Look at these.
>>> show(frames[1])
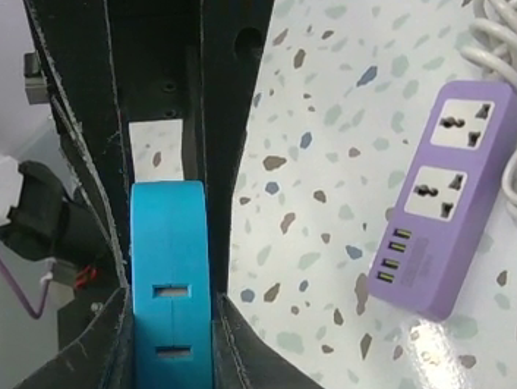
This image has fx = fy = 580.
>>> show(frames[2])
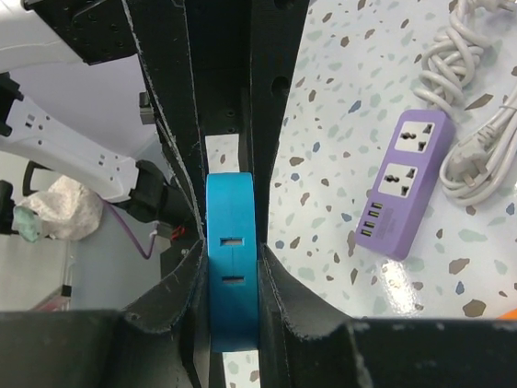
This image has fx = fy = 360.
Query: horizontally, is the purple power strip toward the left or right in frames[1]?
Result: right
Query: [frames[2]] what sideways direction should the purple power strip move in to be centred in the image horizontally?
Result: left
